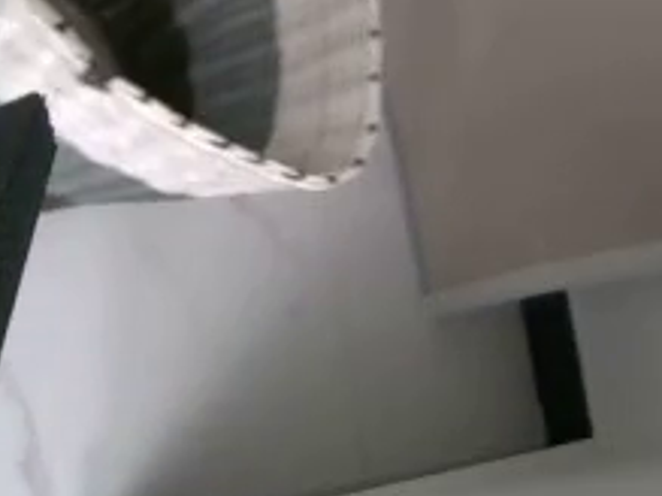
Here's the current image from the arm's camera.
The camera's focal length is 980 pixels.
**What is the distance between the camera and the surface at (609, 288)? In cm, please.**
147.4cm

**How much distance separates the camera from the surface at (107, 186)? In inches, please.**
35.5in

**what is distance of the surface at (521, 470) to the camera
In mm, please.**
1248mm

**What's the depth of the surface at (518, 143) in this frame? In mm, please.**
1371mm

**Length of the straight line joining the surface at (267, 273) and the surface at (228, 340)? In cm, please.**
10.9cm

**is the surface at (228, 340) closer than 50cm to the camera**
no

